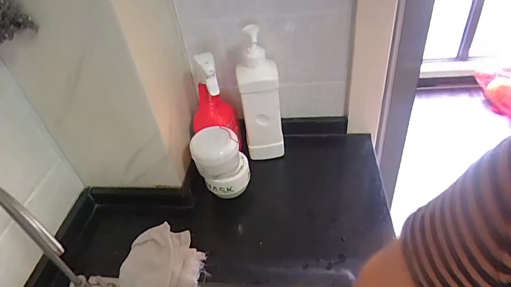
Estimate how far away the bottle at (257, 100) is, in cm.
65.8
